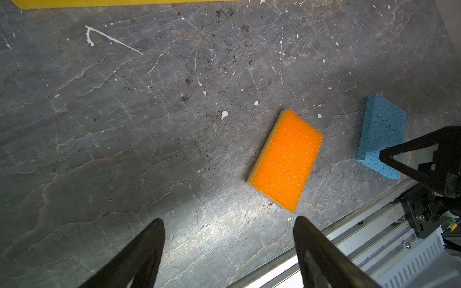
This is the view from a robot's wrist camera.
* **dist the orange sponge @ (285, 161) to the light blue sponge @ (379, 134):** 19.1 cm
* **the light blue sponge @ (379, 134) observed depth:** 27.3 cm
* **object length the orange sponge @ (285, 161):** 11.2 cm
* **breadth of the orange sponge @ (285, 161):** 7.3 cm
